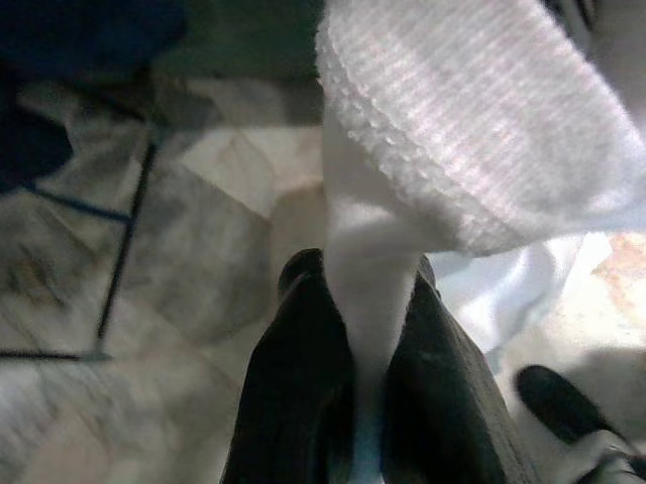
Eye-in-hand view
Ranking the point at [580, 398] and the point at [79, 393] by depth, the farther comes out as the point at [79, 393].
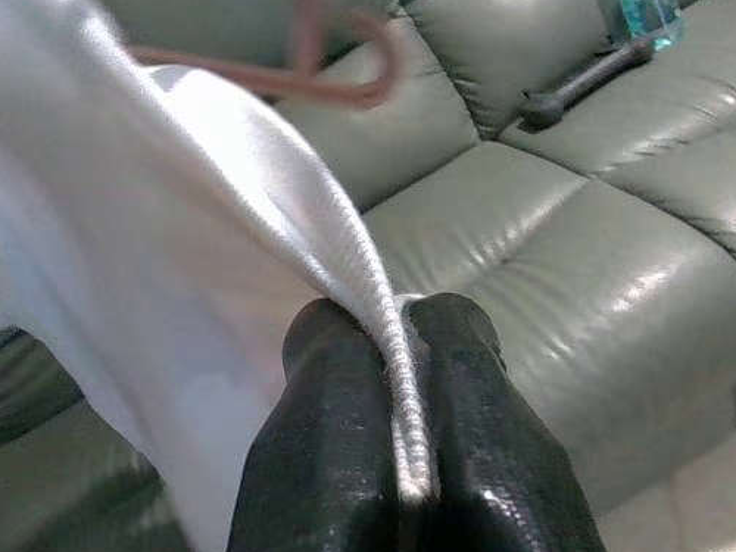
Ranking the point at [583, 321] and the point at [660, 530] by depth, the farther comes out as the point at [660, 530].
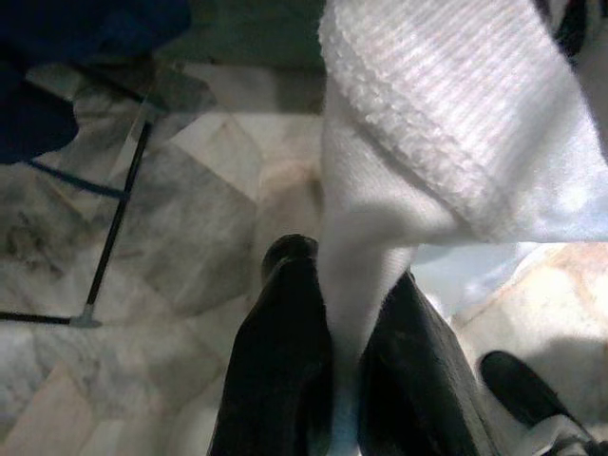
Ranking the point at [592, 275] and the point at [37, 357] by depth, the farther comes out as the point at [37, 357].
